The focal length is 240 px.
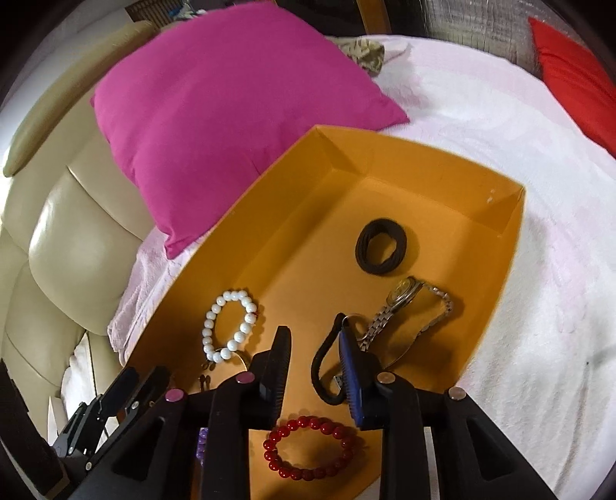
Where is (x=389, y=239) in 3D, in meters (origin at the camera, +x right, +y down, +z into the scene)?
(0.064, -0.026, 0.189)

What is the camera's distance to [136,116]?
0.178 m

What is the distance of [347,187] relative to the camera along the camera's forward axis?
232 millimetres

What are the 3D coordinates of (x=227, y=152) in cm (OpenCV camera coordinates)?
(-8.9, -12.4, 21.7)

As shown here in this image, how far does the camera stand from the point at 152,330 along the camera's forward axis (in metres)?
0.175

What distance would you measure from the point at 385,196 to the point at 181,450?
23.4 centimetres

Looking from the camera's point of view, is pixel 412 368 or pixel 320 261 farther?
pixel 320 261

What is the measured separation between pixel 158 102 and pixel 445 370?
37.2cm

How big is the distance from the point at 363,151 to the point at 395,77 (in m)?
0.271

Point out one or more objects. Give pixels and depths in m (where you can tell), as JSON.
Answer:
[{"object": "black hair tie", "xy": [381, 246]}, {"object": "red bead bracelet", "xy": [310, 448]}, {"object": "pale pink blanket", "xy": [481, 115], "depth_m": 0.250}, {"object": "metal-link wristwatch", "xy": [410, 307], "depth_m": 0.159}, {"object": "red pillow", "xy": [573, 73]}, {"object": "orange box", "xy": [489, 277], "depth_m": 0.146}]

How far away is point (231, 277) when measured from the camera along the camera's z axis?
0.220 meters

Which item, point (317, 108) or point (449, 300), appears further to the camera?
point (317, 108)

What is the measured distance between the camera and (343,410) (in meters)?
0.144

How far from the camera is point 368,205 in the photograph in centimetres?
21.4

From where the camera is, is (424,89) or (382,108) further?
(424,89)

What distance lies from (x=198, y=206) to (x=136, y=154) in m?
0.111

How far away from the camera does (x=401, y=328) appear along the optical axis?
0.511 ft

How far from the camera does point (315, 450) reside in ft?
0.444
